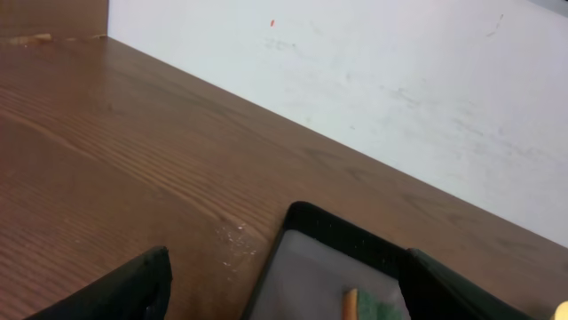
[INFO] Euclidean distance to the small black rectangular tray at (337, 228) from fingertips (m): 0.264
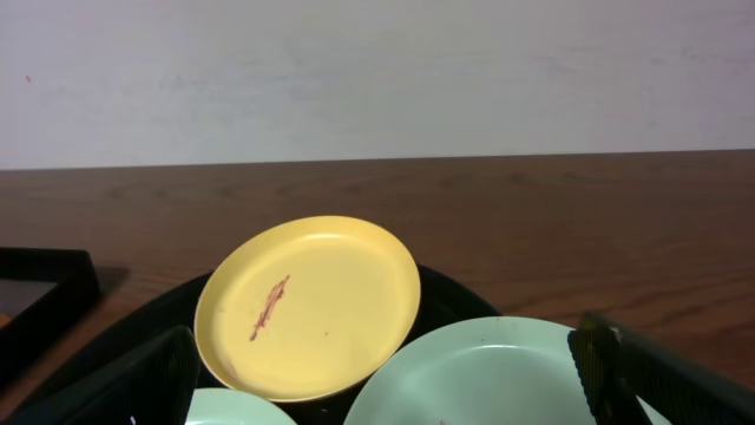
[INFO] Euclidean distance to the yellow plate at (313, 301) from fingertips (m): 0.256
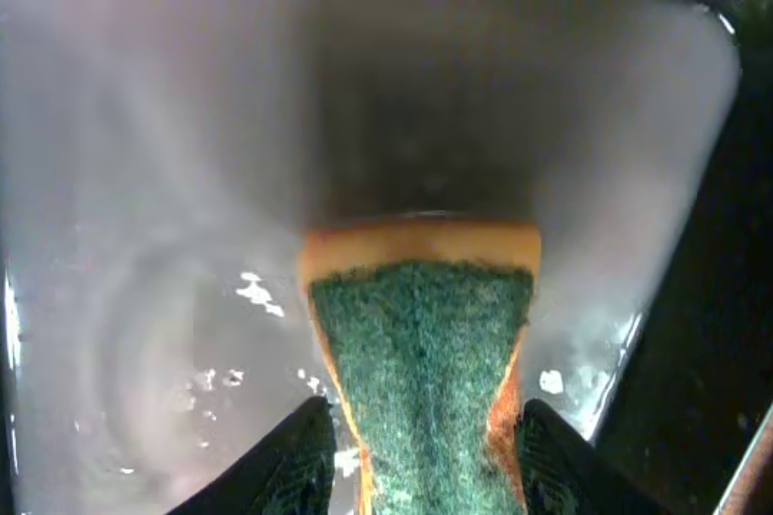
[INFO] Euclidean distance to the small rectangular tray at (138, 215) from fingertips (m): 0.087
